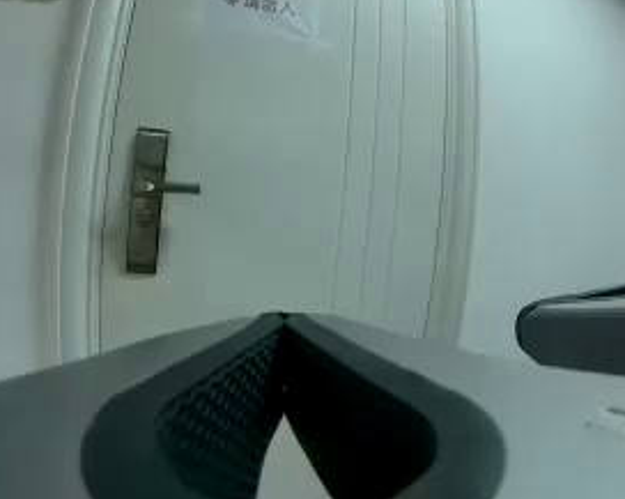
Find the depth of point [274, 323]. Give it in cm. 10.8 cm
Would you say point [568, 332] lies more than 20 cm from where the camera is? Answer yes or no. no
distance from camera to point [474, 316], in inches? 42.8 in
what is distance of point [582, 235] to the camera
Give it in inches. 48.7 in
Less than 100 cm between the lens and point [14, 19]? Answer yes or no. yes
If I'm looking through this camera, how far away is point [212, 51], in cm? 68.9 cm
